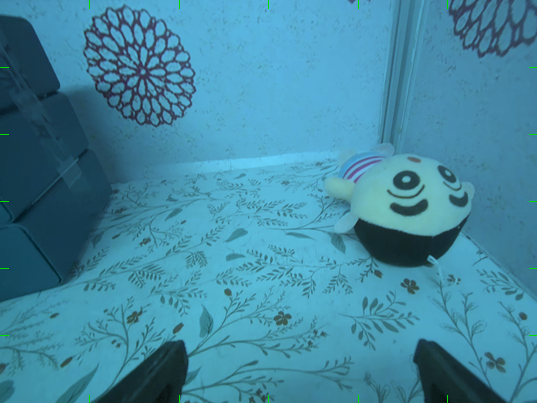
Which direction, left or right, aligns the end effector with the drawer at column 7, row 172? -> left
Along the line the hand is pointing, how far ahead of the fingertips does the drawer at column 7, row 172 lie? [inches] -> 5.8 inches
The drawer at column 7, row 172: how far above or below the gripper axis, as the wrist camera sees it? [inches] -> up: 0.9 inches
